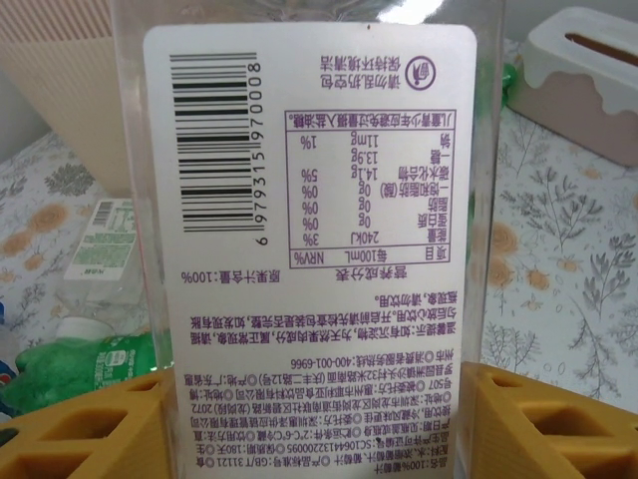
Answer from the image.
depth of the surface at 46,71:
28.3 centimetres.
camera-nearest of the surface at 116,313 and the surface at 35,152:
The surface at 116,313.
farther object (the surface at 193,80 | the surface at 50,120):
The surface at 50,120.
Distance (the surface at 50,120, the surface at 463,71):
37.3 centimetres.
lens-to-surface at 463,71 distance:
6.0 centimetres.
